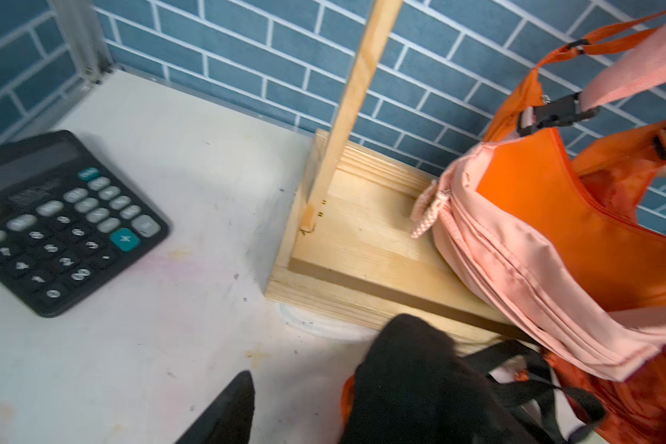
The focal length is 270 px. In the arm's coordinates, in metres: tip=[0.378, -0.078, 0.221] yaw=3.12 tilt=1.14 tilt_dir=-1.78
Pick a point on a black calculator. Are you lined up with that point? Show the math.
Black calculator: at (62, 225)
Spot straight below the gripper: (268, 409)
Offset right in the picture ≈ -0.214 m
Offset up in the picture ≈ 0.130 m
Picture right, in the arm's axes = (cos(yaw), sin(yaw)) = (cos(3.12), sin(3.12)) = (-1.000, 0.022)
Picture up, in the arm's axes = (-sin(yaw), cos(yaw)) = (-0.022, -1.000)
Move = offset right × picture right + offset up × picture up = -0.214 × (-1.000, 0.022) + 0.130 × (-0.022, -1.000) = (0.211, -0.135) m
Target = tip + move = (0.378, -0.078) + (0.211, -0.135) = (0.589, -0.213) m
Length of the move = √(0.211² + (-0.135)²) = 0.250 m
Lined up (within 0.02 m)? 0.250 ≥ 0.02, so no
